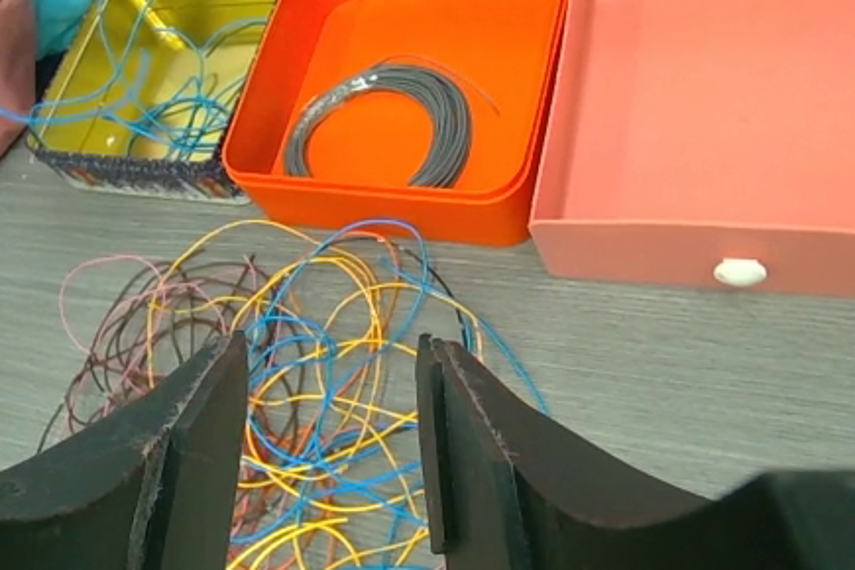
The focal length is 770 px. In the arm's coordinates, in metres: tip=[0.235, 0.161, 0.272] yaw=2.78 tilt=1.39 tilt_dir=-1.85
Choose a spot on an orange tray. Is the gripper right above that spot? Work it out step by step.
Orange tray: at (468, 2)
Where the gripper would land: (547, 550)
Offset right in the picture ≈ -0.010 m
Offset up in the picture ≈ 0.345 m
Picture right, in the arm's axes = (cos(yaw), sin(yaw)) = (cos(2.78), sin(2.78)) = (-0.935, 0.354)
Picture up, in the arm's axes = (-sin(yaw), cos(yaw)) = (-0.354, -0.935)
Move = offset right · picture right + offset up · picture up = -0.010 · (-0.935, 0.354) + 0.345 · (-0.354, -0.935) = (-0.113, -0.326) m
Goal = tip + move = (0.235, 0.161) + (-0.113, -0.326) = (0.122, -0.165) m
Length of the move = √((-0.113)² + (-0.326)²) = 0.345 m
Lined up (within 0.02 m)? 0.345 ≥ 0.02, so no
